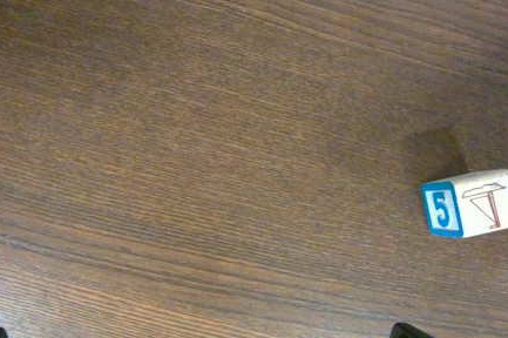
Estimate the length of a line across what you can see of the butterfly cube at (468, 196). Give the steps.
Real size ≈ 3.1 cm
Edges: (464, 174), (477, 233)
Apparent size = sqrt((477 - 464)^2 + (233 - 174)^2) = 60 px
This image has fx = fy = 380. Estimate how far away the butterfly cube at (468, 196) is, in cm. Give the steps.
Depth = focal length * real size / apparent size = 380 * 3.1 / 60 = 19.6 cm
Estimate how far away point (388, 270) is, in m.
0.224
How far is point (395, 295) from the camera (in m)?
0.224
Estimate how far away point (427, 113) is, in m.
0.223
